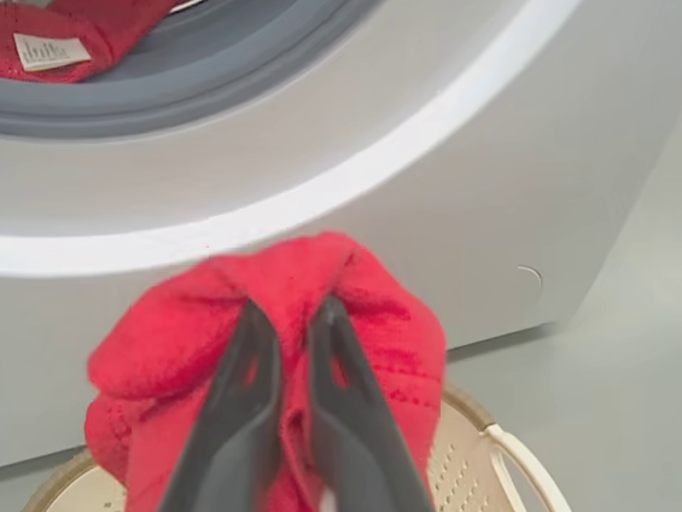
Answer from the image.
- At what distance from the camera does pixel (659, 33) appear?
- ~291mm
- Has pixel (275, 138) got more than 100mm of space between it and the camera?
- yes
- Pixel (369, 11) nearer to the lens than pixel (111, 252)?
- yes
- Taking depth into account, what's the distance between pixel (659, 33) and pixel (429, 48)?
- ~119mm
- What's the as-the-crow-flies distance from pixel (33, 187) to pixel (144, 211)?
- ~54mm
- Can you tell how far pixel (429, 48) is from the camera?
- ~262mm
